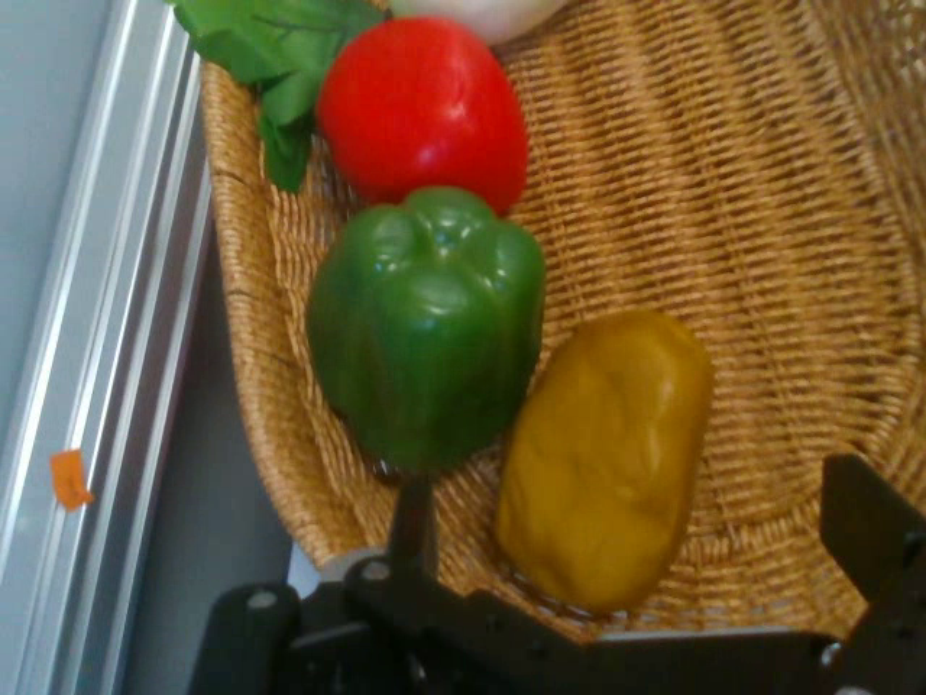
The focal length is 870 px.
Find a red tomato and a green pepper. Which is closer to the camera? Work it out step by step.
Red tomato: pixel (420, 109), depth ≈ 29.2 cm
Green pepper: pixel (426, 304), depth ≈ 24.4 cm
Compare the depths: 24.4 < 29.2
Closer to the camera: green pepper
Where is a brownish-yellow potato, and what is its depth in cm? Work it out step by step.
Position in the image: (612, 423)
Endpoints: (574, 604), (632, 312)
Span in the image = √((632 - 574)² + (604 - 312)²) = 298 px
True span ≈ 8.9 cm
Depth = focal length × true span / span in the image = 870 × 8.9 / 298 = 26.0 cm
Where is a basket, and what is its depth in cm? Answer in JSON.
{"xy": [728, 174], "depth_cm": 31.8}
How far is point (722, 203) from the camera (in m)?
0.315
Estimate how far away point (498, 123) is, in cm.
29.9
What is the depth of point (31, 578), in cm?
42.2
